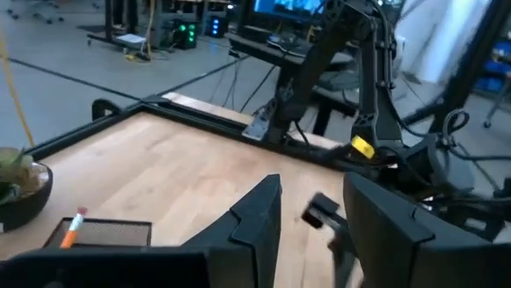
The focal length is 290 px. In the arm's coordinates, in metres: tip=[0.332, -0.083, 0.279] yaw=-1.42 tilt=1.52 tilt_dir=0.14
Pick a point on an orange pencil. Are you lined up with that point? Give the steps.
Orange pencil: pixel (71, 234)
Where the gripper would land, going straight down: below the image
Error right in the image ≈ -0.159 m
Error up in the image ≈ 0.101 m
Image right, in the arm's axes = (cos(yaw), sin(yaw)) = (cos(-1.42), sin(-1.42)) = (0.150, -0.989)
Image up, in the arm's axes = (-sin(yaw), cos(yaw)) = (0.989, 0.150)
Move = error right × image right + error up × image up = -0.159 × (0.150, -0.989) + 0.101 × (0.989, 0.150) = (0.076, 0.172) m
Goal = tip + move = (0.332, -0.083) + (0.076, 0.172) = (0.408, 0.089) m
Distance to move = √(0.076² + 0.172²) = 0.188 m
Lined up (within 0.02 m)? 0.188 ≥ 0.02, so no
